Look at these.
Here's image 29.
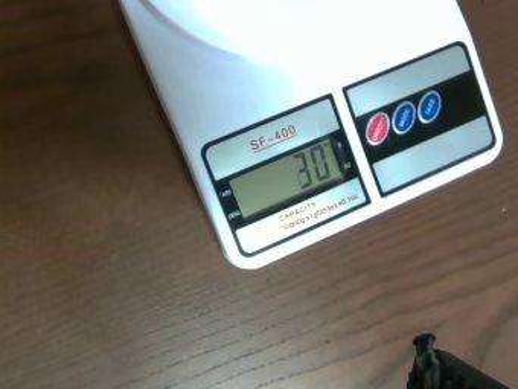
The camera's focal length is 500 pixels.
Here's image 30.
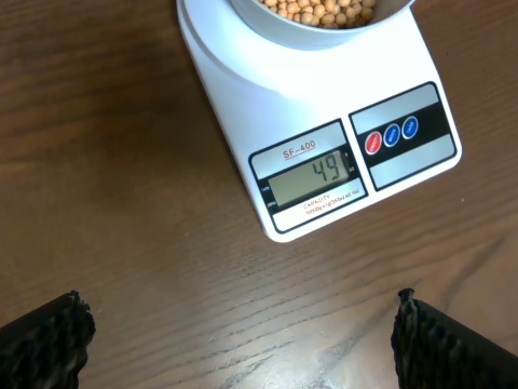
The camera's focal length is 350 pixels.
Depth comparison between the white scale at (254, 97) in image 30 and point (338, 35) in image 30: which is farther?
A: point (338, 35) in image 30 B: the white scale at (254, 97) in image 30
B
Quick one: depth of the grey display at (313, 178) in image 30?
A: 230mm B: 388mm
A
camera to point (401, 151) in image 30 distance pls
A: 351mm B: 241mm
B
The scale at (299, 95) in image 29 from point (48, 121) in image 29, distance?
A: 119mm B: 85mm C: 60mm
A
